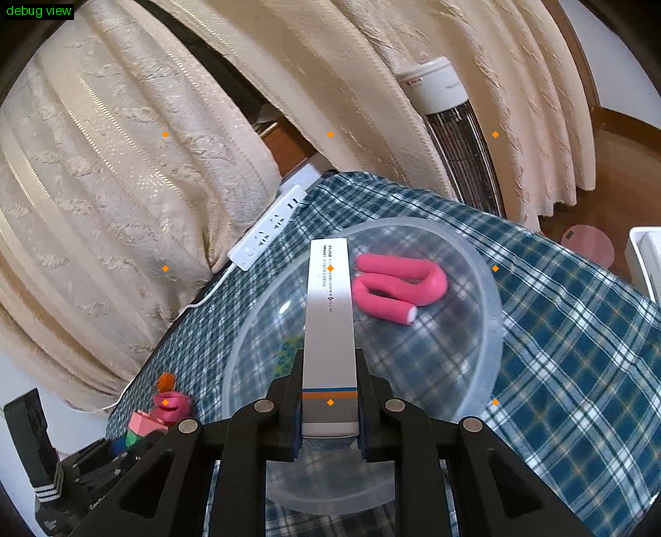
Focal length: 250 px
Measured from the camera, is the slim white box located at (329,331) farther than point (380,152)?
No

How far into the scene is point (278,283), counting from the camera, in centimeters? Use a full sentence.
Along the camera's viewing axis, point (278,283) is 26.2 centimeters out.

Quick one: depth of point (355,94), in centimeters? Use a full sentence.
Point (355,94) appears at a camera distance of 34.8 centimeters.

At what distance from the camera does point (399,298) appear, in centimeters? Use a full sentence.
Point (399,298) appears at a camera distance of 17.4 centimeters.

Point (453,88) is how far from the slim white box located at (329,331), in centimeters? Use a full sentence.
Going straight from the slim white box located at (329,331) to point (453,88) covers 49.1 centimeters.

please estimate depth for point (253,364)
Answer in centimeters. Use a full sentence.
Point (253,364) lies at roughly 24.7 centimeters from the camera.

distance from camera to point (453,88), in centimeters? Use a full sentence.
The camera sees point (453,88) at a depth of 31.5 centimeters.

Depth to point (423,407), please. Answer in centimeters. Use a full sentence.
Point (423,407) lies at roughly 12.9 centimeters from the camera.

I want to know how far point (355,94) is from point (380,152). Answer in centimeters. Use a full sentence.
Point (355,94) and point (380,152) are 13.3 centimeters apart.

